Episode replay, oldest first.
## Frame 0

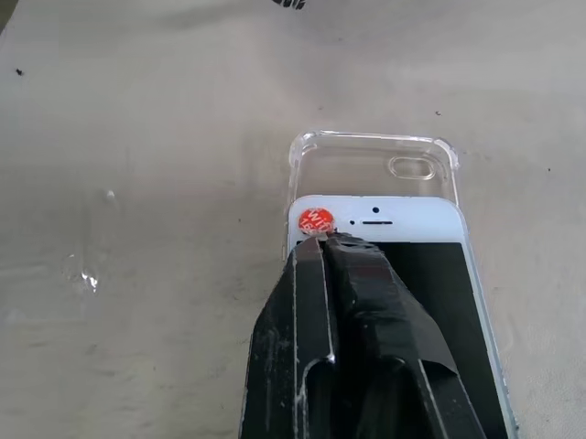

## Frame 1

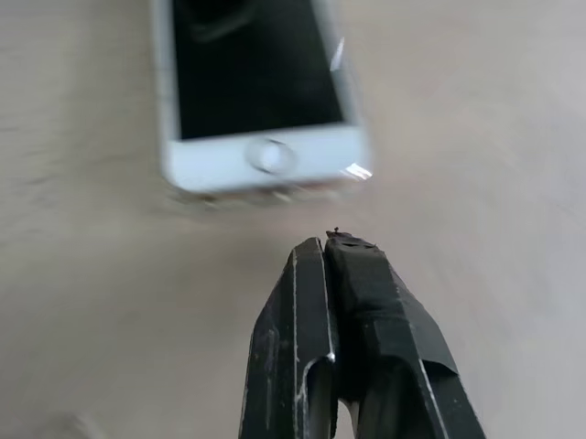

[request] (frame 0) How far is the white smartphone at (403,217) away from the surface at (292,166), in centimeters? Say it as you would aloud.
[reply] Four centimetres
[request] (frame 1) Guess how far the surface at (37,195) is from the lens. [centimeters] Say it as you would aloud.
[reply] Eleven centimetres
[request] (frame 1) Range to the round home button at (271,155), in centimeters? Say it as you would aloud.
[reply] Eleven centimetres
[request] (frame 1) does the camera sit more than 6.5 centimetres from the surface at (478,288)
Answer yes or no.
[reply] Yes
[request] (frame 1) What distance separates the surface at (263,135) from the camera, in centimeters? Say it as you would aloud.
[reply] Eleven centimetres
